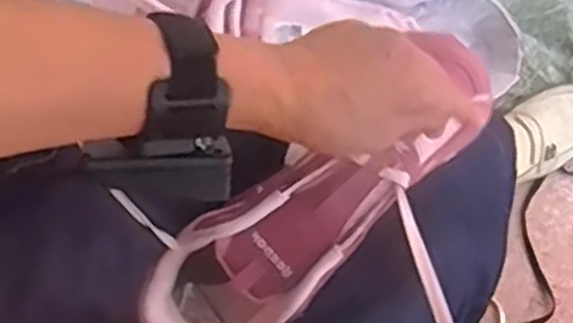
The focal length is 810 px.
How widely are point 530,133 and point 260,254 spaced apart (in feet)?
1.606

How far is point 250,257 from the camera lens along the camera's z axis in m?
0.469

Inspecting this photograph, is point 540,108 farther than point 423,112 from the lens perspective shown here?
Yes

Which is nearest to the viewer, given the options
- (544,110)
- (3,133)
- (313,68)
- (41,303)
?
(3,133)

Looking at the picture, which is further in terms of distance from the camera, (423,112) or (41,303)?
(41,303)

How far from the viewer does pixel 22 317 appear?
0.462 meters

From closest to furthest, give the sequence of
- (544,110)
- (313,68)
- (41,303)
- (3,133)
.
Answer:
(3,133) → (313,68) → (41,303) → (544,110)

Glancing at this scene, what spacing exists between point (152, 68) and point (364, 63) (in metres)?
0.106

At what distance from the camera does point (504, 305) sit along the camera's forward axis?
2.973 feet

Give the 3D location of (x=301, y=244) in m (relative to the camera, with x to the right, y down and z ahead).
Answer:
(0.008, 0.047, 0.461)

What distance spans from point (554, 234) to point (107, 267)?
24.21 inches

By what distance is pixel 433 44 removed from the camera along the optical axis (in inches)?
19.41

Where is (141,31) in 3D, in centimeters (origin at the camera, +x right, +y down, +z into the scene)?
(-5.9, -5.3, 33.7)

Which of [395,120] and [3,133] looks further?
[395,120]

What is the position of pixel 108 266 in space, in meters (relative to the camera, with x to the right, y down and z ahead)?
(-0.104, 0.062, 0.477)

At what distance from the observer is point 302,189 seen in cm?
47.1

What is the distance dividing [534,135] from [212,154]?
56.5cm

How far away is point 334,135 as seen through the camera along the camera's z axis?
0.389 metres

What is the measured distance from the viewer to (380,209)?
47.6 centimetres

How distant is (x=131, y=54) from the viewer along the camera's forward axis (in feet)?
1.093

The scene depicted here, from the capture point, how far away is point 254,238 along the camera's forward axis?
47.0 centimetres

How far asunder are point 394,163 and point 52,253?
0.201 m

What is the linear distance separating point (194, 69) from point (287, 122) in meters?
0.056
